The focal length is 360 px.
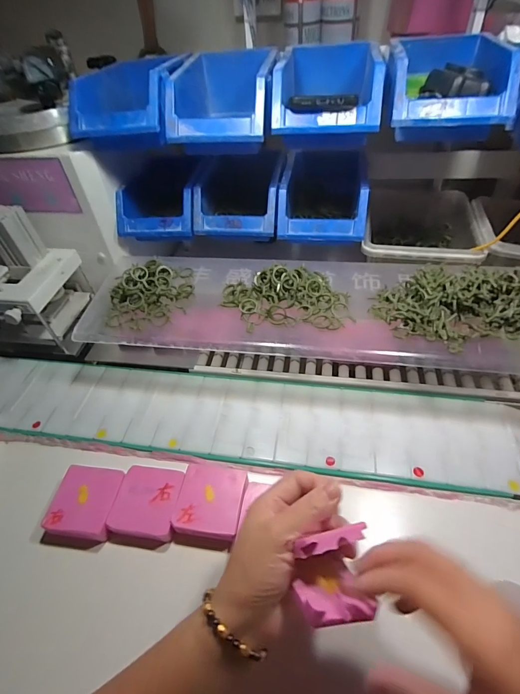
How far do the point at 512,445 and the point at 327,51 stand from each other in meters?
0.548

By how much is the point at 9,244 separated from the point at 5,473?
311 millimetres

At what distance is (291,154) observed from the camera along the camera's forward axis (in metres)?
0.571

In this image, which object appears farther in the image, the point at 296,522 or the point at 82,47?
the point at 82,47

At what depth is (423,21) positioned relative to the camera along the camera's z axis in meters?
0.565

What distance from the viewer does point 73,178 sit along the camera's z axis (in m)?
0.496

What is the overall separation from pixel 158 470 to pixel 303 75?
556 mm

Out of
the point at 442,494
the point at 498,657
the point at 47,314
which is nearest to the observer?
the point at 498,657

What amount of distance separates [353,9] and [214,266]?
0.481 metres

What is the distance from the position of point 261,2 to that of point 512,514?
0.855 metres

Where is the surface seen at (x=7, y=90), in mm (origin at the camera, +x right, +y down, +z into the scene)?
(-371, -376, 527)

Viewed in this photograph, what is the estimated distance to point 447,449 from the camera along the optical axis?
411 mm

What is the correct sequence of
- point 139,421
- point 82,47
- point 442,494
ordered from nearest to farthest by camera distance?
point 442,494
point 139,421
point 82,47

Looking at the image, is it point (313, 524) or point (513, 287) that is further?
point (513, 287)

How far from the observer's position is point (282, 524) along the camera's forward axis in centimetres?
25.6

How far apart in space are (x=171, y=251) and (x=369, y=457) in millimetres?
555

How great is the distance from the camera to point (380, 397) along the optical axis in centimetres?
45.9

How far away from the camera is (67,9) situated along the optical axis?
78.1cm

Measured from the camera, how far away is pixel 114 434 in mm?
451

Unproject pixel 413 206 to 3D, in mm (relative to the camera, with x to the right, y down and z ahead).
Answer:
(273, -249, 638)

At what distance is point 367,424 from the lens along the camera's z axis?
0.437 meters

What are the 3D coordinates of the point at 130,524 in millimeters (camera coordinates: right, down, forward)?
(-131, 180, 363)

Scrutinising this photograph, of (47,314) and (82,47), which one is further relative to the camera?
(82,47)
